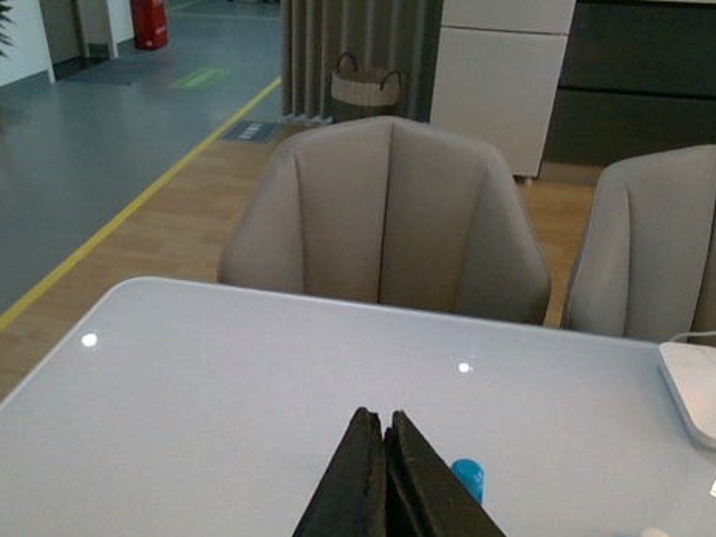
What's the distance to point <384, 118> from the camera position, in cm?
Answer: It's about 88.2 centimetres away.
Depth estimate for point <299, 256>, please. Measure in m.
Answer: That's 0.907 metres.
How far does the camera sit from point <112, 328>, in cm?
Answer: I'd estimate 74.9 centimetres.
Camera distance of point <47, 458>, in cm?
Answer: Its depth is about 54.9 centimetres.
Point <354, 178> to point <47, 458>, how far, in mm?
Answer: Estimated: 530 millimetres.
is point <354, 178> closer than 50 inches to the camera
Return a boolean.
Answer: True
